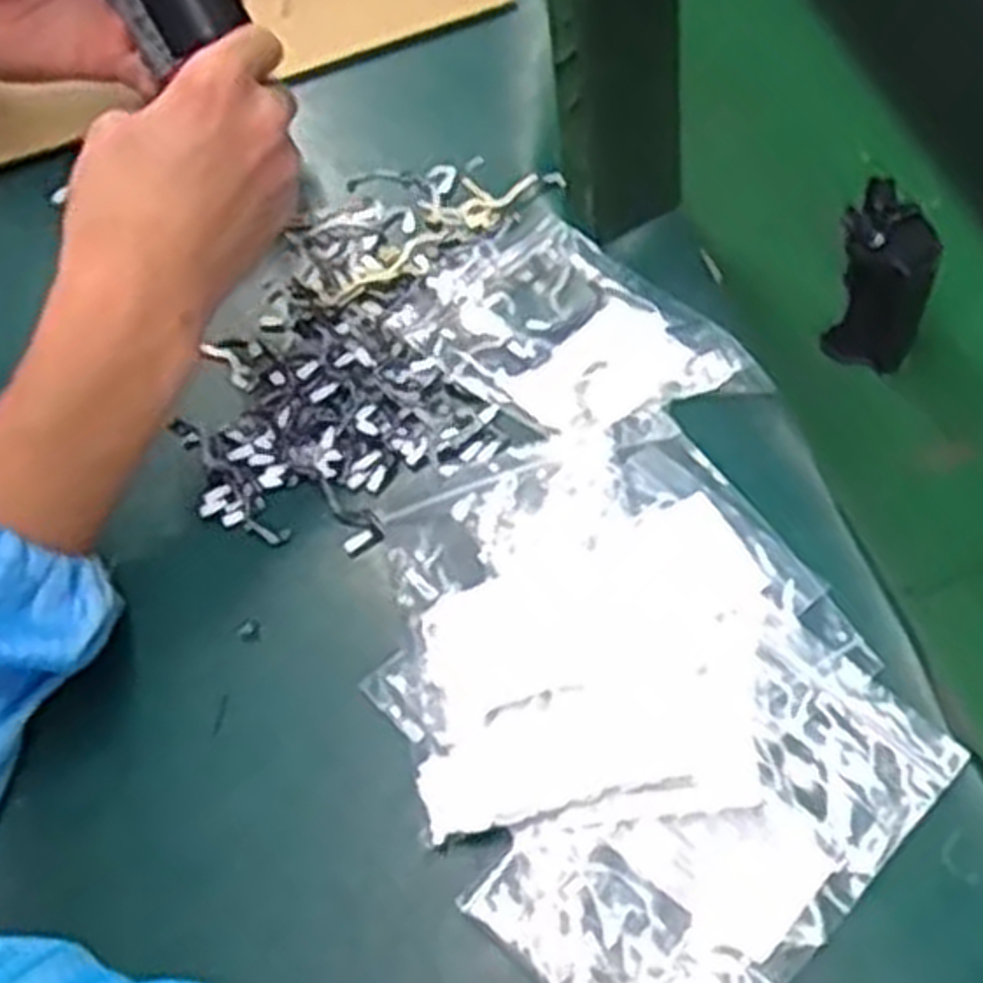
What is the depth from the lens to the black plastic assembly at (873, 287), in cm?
56.9
